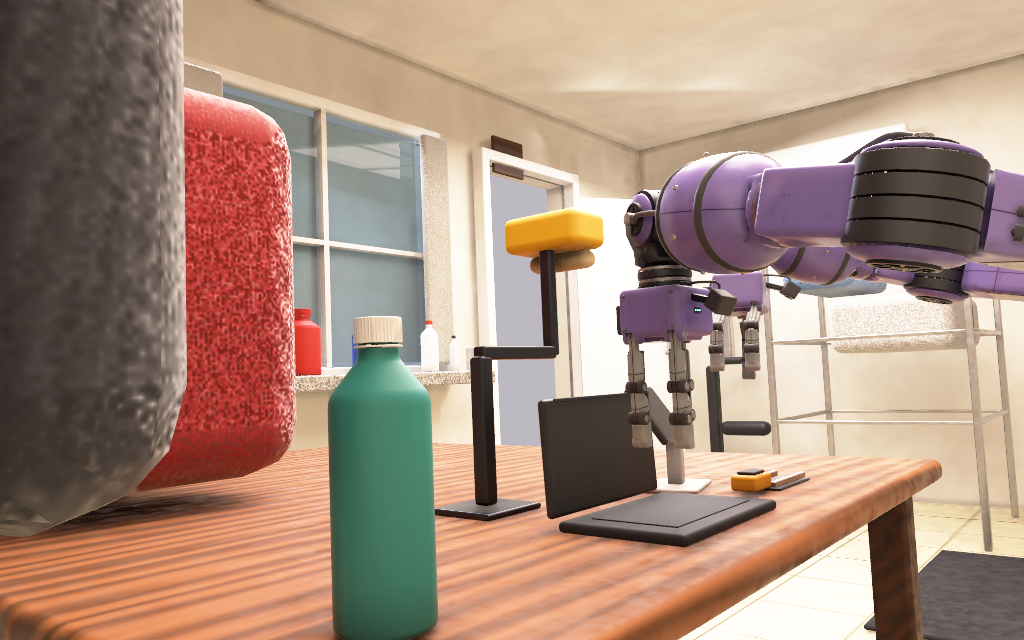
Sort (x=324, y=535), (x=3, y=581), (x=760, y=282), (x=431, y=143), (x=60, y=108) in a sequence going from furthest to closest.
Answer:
(x=431, y=143), (x=760, y=282), (x=324, y=535), (x=3, y=581), (x=60, y=108)

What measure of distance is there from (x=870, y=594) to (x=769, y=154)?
3414 mm

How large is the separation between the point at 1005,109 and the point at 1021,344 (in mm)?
1465

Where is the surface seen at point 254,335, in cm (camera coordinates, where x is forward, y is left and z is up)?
(122.6, 41.2, -2.5)

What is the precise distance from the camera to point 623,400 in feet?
3.54

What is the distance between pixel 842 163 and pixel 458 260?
4060 mm

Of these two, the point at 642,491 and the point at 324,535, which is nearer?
the point at 324,535

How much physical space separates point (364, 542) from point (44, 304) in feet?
0.90

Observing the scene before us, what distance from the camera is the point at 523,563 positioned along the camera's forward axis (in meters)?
0.78

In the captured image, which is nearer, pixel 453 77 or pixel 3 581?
pixel 3 581

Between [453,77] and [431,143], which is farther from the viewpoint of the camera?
[453,77]

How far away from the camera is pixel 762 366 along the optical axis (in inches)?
225.11

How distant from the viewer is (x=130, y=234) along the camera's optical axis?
420 mm

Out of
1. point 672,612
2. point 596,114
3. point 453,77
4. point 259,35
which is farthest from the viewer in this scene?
point 596,114

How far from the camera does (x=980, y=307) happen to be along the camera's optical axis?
4833mm

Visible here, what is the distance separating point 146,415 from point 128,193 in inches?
4.84

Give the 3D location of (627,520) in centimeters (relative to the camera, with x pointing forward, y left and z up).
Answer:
(89.8, -13.5, -23.5)

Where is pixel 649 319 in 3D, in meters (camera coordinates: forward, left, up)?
(0.875, -0.157, 0.001)

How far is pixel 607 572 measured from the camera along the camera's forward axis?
73.0 centimetres

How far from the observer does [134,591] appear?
73.2 cm

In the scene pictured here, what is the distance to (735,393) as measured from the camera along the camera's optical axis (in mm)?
5846

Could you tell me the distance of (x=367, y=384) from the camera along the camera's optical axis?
22.51 inches

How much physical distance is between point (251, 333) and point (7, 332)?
86.7cm
